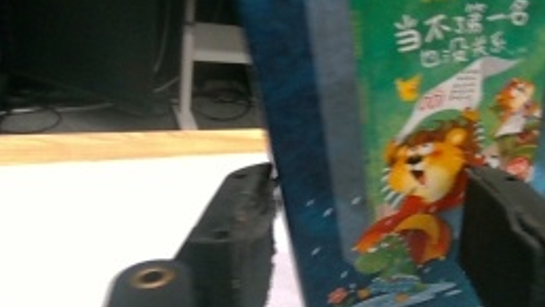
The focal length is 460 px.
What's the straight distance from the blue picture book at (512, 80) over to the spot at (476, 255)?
2.3 inches
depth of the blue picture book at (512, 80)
4.8 inches
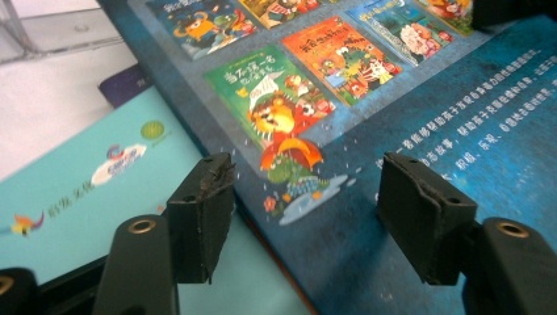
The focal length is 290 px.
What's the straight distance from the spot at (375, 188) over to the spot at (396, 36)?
3.3 inches
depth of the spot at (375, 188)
3.9 inches
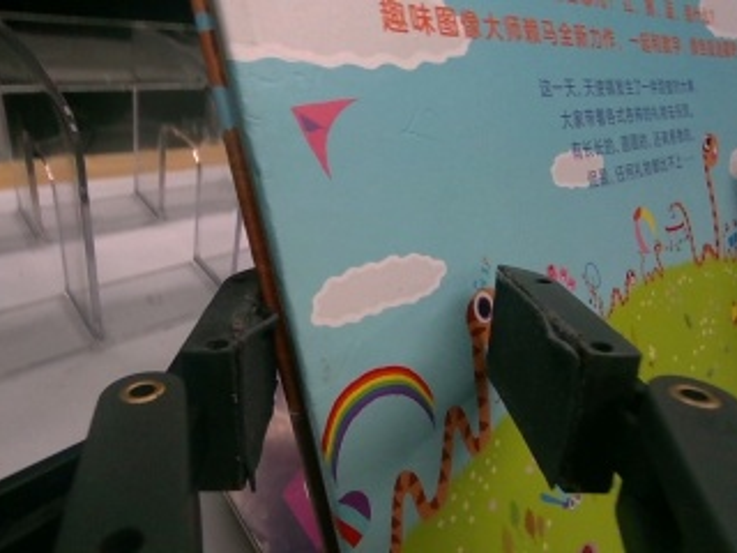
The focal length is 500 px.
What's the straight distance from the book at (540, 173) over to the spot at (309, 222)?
3.4 inches
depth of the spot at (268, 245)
3.3 inches
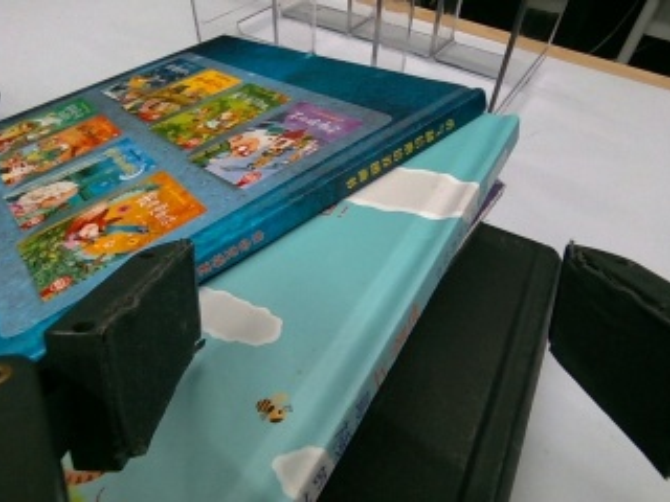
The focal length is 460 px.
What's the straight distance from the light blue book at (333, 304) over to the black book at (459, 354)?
2.4 inches
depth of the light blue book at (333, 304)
4.3 inches
